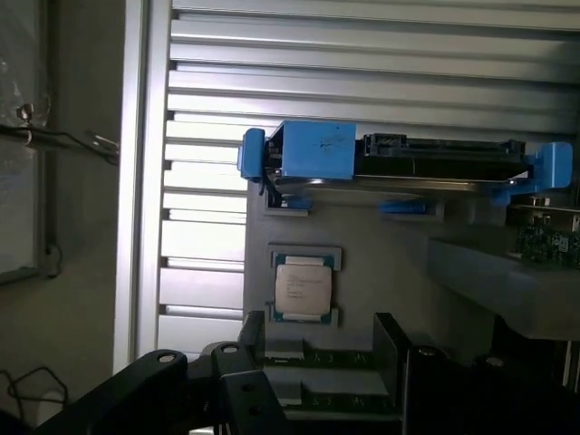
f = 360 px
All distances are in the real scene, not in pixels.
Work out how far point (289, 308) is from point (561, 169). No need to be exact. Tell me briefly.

It comes to 196 mm.

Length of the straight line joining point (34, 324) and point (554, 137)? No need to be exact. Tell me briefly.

Looks like 1401 mm.

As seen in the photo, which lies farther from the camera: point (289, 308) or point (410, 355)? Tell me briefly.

Point (289, 308) is further away.

